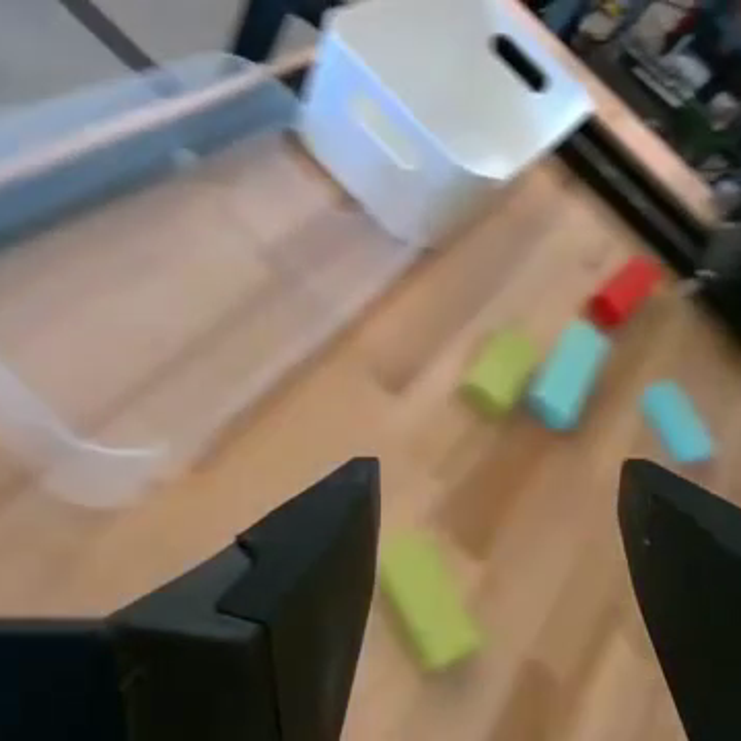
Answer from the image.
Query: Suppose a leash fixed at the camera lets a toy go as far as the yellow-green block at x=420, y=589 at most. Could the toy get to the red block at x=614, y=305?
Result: No
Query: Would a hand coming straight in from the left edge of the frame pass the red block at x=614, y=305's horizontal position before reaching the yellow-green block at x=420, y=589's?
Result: No
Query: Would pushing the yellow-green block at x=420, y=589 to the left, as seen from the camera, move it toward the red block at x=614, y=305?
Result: No
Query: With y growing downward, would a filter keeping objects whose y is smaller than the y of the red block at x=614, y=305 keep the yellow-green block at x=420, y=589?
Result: No
